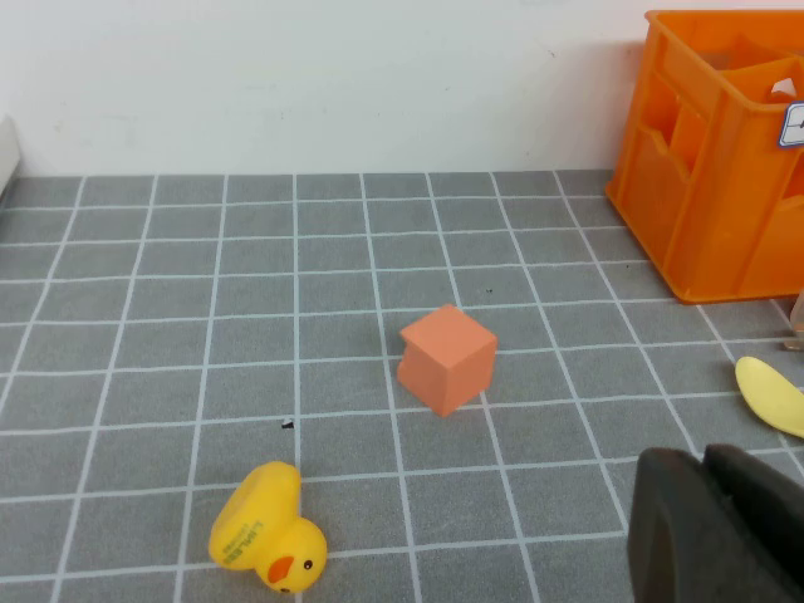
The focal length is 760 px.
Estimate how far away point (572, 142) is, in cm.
57.2
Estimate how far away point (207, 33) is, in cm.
49.3
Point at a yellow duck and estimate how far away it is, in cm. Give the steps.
Location: (260, 534)
Endpoints: (227, 502), (325, 547)
Apparent span = √((325 - 227)² + (547 - 502)²) = 108 px
Physical span ≈ 4.4 cm
Depth = focal length · physical span / apparent span = 760 · 4.4 / 108 = 31.0 cm
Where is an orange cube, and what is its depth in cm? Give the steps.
Location: (445, 369)
Endpoints: (411, 392), (478, 324)
Apparent span = √((478 - 411)² + (392 - 324)²) = 95 px
Physical span ≈ 5.0 cm
Depth = focal length · physical span / apparent span = 760 · 5.0 / 95 = 40.0 cm
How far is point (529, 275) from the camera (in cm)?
48.3
